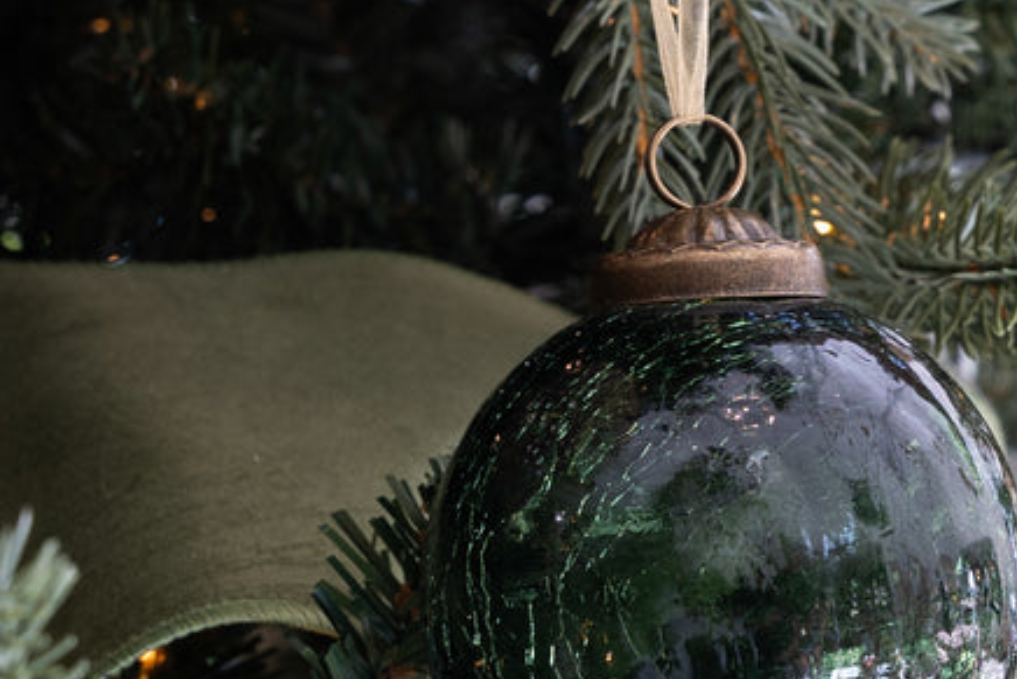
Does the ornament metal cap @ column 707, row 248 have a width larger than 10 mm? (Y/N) Y
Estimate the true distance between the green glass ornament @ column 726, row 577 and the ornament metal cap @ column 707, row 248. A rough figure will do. 50 mm
